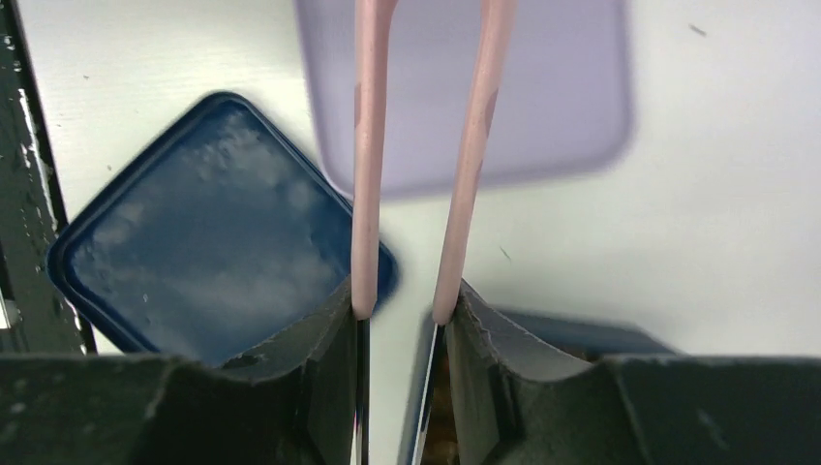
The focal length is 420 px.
Q1. If someone wants to set a spoon beside the blue lid on the side opposite the gripper, which side, right or left, in the camera's view should they use?
a: right b: left
A1. b

Q2. Before grasping, the arm should get the blue lid into the image centre. Should the camera yaw right or left?
a: left b: right
A2. a

